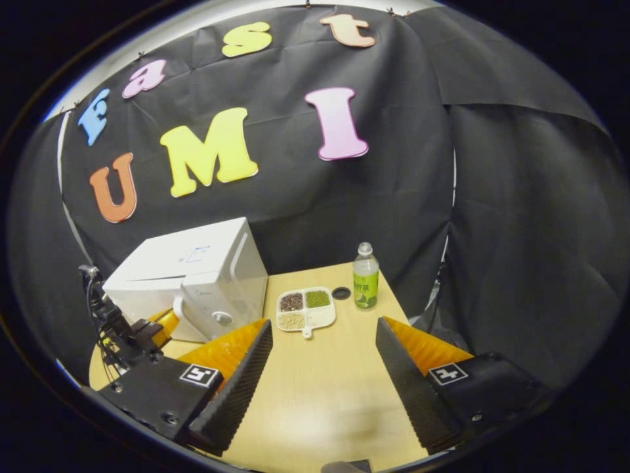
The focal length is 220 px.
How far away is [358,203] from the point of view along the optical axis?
75.1 centimetres

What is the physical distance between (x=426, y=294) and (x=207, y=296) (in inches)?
43.80

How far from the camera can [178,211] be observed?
0.693 m

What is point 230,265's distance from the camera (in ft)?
1.378

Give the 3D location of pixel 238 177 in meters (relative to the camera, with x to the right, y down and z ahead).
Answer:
(-0.271, -0.237, 0.682)

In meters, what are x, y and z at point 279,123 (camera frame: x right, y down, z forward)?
(-0.121, -0.436, 0.606)

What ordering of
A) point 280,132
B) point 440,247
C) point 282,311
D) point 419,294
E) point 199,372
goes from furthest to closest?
point 419,294 > point 440,247 > point 280,132 > point 282,311 > point 199,372

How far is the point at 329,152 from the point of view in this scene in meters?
0.659

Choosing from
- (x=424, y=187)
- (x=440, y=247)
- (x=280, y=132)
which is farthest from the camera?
(x=440, y=247)

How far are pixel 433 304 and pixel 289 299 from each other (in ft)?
3.233

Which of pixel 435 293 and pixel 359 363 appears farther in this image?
pixel 435 293

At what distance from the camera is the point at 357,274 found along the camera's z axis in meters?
0.456

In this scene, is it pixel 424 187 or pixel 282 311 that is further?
pixel 424 187

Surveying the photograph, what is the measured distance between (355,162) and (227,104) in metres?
0.523

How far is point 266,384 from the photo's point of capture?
338 millimetres

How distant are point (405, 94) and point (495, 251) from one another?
0.736 m

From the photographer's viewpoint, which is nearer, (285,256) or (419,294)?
(285,256)

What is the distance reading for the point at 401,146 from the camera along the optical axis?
65.4 cm

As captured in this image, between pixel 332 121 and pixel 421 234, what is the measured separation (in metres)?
0.631

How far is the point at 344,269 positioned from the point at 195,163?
0.690 metres

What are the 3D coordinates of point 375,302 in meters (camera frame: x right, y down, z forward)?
(0.158, 0.194, 0.503)

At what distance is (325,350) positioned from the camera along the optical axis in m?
0.413

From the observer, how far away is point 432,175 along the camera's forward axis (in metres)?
0.697
